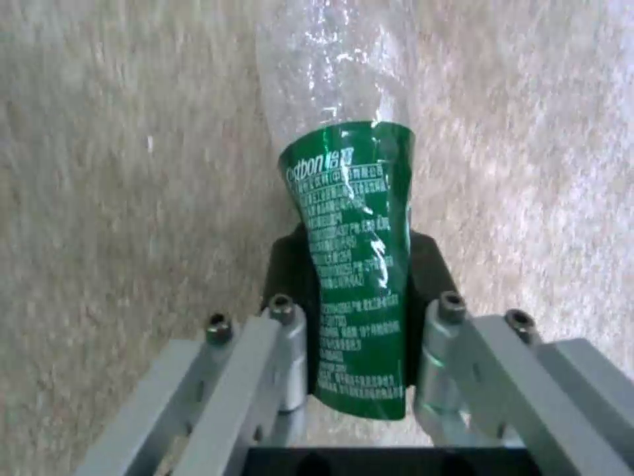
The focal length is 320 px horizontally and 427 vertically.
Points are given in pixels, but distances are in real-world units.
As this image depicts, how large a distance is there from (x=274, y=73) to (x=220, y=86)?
1.38 inches

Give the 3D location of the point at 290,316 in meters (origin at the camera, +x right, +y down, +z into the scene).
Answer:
(-0.007, 0.016, 0.087)

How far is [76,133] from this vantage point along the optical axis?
111 millimetres

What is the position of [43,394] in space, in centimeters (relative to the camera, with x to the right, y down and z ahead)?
(-9.5, 4.1, 11.2)

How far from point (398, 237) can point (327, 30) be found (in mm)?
53

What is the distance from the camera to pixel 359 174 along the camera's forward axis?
9.7 centimetres

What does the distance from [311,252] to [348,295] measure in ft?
0.06

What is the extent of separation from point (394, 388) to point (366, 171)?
0.162 feet

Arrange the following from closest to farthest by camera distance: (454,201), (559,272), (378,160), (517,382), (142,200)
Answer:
(517,382) → (378,160) → (142,200) → (454,201) → (559,272)

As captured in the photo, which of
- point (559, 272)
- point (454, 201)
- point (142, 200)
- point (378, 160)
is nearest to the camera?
point (378, 160)

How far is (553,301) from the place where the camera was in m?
0.24

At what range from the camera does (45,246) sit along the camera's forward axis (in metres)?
0.11

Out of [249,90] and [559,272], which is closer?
[249,90]

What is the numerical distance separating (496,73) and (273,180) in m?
0.15

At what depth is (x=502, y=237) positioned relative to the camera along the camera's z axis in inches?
8.33

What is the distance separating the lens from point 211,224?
13.2 centimetres

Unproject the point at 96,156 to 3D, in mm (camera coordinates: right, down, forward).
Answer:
(-79, -22, 114)

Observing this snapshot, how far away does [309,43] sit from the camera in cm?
10.1

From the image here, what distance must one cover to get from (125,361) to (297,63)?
0.10m

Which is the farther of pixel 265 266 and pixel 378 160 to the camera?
pixel 265 266

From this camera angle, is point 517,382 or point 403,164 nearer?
point 517,382

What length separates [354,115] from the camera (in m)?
0.10

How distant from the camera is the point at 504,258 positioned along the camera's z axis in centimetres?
21.5
